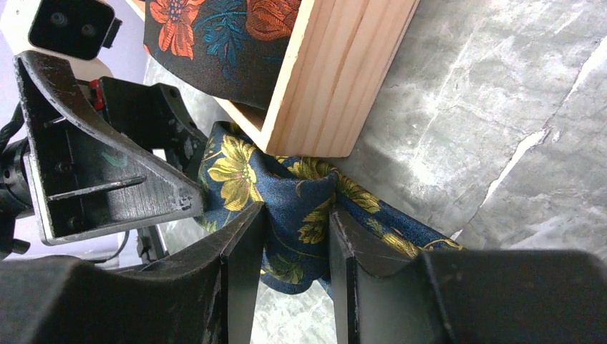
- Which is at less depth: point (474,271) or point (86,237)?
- Point (474,271), it seems.
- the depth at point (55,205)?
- 15.5 cm from the camera.
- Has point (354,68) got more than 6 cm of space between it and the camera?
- yes
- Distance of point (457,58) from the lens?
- About 11.1 cm from the camera.
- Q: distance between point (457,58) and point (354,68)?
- Just about 3.7 cm.
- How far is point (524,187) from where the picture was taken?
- It's 9.5 cm away.
